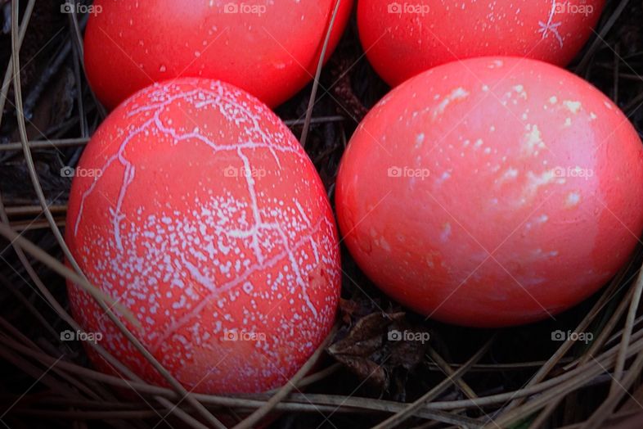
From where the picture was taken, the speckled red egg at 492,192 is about 17.3 centimeters away.
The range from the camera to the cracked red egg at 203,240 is 17.5 centimeters.
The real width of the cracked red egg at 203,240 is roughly 4.7 centimeters.
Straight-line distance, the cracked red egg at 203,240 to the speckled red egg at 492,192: 4.9 centimeters.
